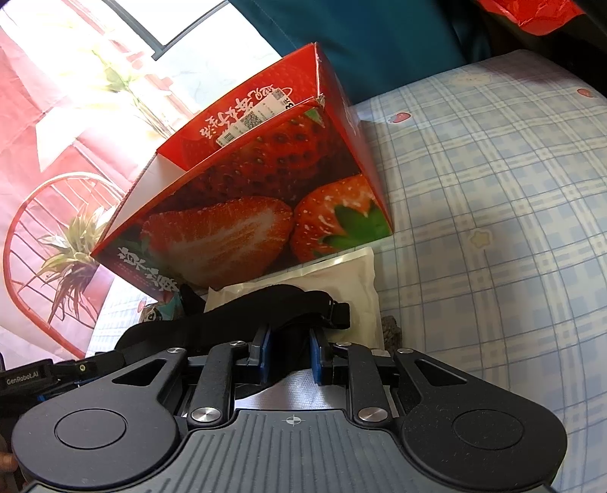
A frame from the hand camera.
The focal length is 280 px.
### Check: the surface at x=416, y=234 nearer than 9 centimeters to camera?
no

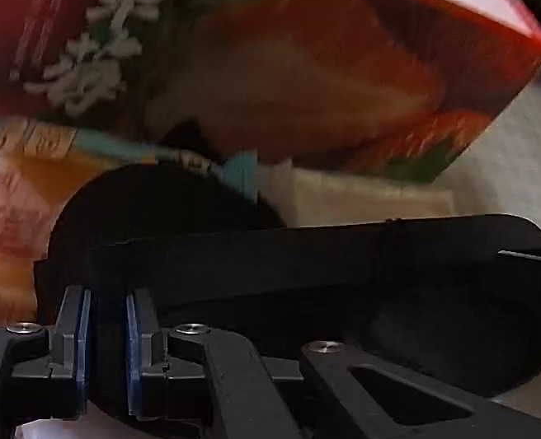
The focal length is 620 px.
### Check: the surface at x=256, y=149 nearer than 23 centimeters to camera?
no

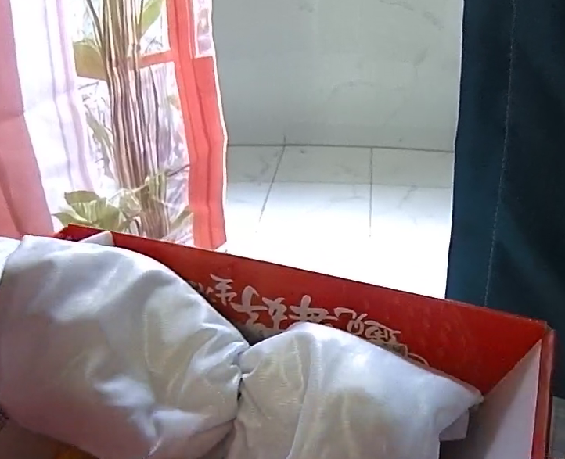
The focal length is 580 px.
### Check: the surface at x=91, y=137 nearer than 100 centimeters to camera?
yes

